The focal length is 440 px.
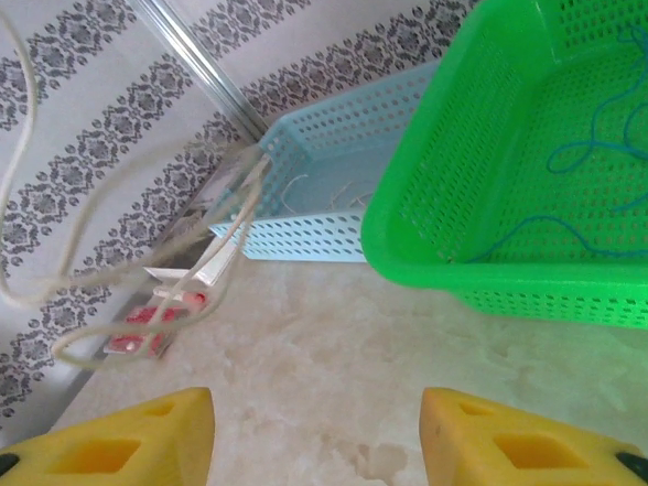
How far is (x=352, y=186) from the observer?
541 millimetres

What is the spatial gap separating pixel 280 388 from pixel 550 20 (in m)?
0.440

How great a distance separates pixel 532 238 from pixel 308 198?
0.319m

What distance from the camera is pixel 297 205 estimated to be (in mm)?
593

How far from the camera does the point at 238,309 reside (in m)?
0.516

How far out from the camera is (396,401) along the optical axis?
0.311 m

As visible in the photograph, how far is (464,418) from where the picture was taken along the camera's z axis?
75 mm

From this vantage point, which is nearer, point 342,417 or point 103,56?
point 342,417

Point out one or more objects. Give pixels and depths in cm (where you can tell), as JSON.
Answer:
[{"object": "blue cable", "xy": [586, 151]}, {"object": "white cable", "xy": [2, 203]}, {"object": "green basket", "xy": [492, 120], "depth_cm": 40.4}]

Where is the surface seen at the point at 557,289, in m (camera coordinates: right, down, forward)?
(0.104, 0.021, 0.195)

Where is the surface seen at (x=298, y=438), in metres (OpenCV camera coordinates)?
(-0.021, 0.154, 0.340)

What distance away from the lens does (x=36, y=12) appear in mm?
629

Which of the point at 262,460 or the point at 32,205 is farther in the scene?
the point at 32,205

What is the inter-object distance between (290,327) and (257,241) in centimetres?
11.7

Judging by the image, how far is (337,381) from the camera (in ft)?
1.163

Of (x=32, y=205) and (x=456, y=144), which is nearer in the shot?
(x=456, y=144)

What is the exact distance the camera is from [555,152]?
0.371m

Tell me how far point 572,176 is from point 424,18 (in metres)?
0.301
